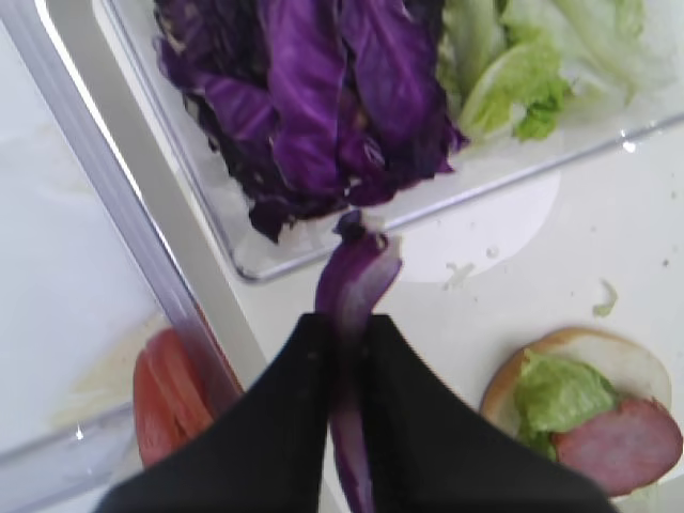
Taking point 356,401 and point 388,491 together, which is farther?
point 356,401

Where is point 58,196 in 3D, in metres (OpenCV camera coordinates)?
(-0.115, -0.014, 0.214)

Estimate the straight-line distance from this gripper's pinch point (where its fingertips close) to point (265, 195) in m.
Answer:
0.090

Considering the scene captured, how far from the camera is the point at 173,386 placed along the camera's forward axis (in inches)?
7.29

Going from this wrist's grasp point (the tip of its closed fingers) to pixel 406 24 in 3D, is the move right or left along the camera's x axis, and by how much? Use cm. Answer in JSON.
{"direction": "right", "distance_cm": 2.0}

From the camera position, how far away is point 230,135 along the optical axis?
7.37 inches

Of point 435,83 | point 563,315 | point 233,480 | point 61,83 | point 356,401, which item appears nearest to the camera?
point 233,480

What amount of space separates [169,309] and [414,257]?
0.111 m

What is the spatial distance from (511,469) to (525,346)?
0.211m

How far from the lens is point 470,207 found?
0.235 metres

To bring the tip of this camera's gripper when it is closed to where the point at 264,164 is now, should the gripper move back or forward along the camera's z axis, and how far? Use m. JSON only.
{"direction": "forward", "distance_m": 0.071}

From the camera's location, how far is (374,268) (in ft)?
0.368

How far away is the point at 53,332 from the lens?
22.9cm

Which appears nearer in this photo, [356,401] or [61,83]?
[356,401]

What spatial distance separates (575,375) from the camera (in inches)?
8.98

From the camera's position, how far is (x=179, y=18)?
178mm

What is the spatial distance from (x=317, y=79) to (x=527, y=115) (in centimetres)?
8.4

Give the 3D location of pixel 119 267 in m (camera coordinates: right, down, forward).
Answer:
(-0.096, 0.015, 0.224)

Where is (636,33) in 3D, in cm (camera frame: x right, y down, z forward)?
(10.4, -7.0, 18.8)

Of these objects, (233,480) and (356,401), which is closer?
(233,480)

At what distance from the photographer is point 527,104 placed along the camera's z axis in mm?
196

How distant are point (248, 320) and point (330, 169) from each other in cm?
8.6

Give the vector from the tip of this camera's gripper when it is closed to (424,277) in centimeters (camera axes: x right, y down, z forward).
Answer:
(3.7, -0.7, 12.0)

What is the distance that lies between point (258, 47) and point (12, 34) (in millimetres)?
96

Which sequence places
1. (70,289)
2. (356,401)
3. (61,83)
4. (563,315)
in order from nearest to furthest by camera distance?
(356,401) → (61,83) → (70,289) → (563,315)

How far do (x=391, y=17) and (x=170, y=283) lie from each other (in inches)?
5.56

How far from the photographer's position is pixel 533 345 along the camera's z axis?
254 millimetres
